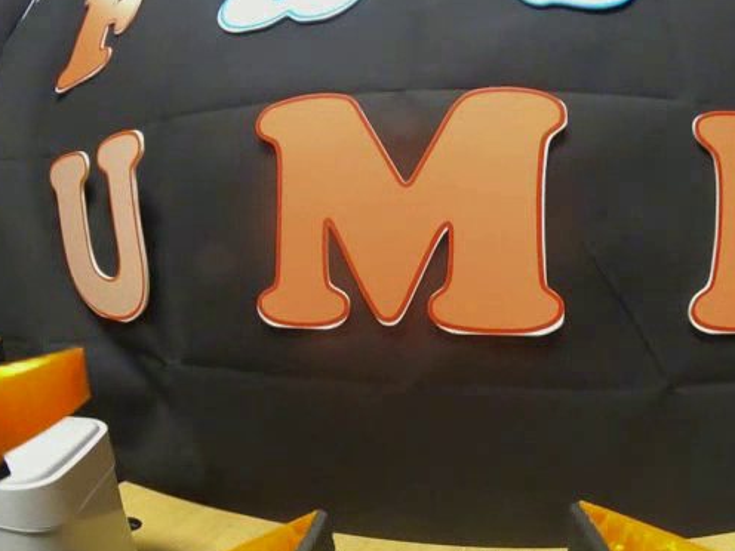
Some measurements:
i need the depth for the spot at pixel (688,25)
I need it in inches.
Looks like 16.3 inches.
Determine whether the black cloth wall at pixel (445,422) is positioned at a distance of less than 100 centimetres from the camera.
yes
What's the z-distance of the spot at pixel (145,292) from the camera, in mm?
Its depth is about 610 millimetres.
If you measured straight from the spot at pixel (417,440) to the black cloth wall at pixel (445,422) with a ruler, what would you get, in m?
Close to 0.047 metres.
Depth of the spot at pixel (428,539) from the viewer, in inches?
Looks like 22.7 inches.
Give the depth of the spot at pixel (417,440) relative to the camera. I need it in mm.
Estimated at 544 millimetres.
